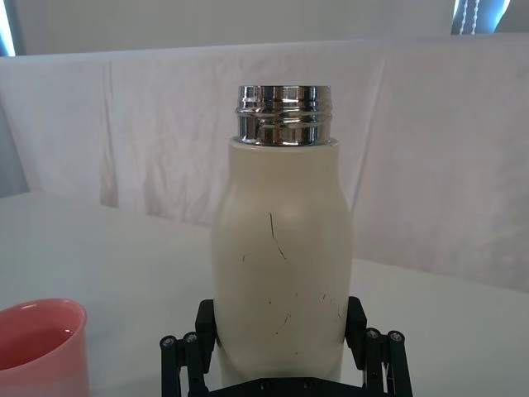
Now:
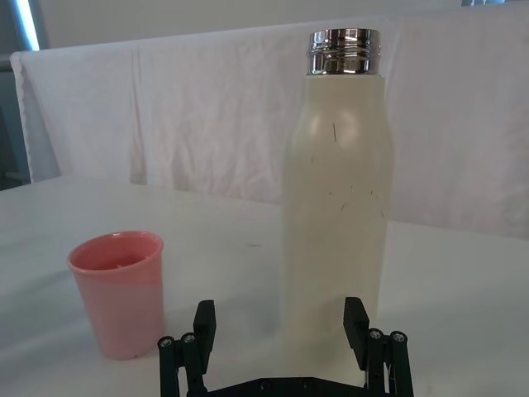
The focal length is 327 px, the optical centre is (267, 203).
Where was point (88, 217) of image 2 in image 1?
[40, 247]
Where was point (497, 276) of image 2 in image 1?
[486, 341]
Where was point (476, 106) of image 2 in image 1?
[466, 141]
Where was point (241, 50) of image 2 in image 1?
[218, 69]
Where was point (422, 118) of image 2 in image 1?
[408, 151]
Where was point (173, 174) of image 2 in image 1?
[146, 196]
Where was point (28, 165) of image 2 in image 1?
out of view
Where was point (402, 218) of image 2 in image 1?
[385, 255]
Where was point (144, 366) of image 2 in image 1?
out of view
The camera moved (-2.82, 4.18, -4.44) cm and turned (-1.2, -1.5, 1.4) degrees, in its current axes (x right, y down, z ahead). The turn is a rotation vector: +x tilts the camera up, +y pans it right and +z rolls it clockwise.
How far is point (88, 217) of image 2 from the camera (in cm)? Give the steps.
In image 1: (40, 247)
Lens distortion: small
Without the rotation = (40, 247) rotated by (1.2, 1.5, -1.4) degrees = (54, 245)
Shift in x = 54 - 88 = -34 px
Pixels from centre = 54 - 267 = -213 px
Depth = (focal length × move right - pixels from centre × move ahead) / shift = (327 × (-2.82) - (-213) × (-4.44)) / (-34) = (-922.14 - 945.72) / (-34) = -1867.86 / (-34) = 54.9 cm
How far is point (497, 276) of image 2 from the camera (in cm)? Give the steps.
In image 1: (486, 341)
Lens distortion: small
Without the rotation = (486, 341) rotated by (1.2, 1.5, -1.4) degrees = (500, 330)
Shift in y = 330 - 276 = 54 px
Pixels from centre = 330 - 203 = 127 px
Depth = (focal length × move down - pixels from centre × move ahead) / shift = (327 × 4.18 - 127 × (-4.44)) / 54 = (1366.86 - (-563.88)) / 54 = 1930.74 / 54 = 35.8 cm
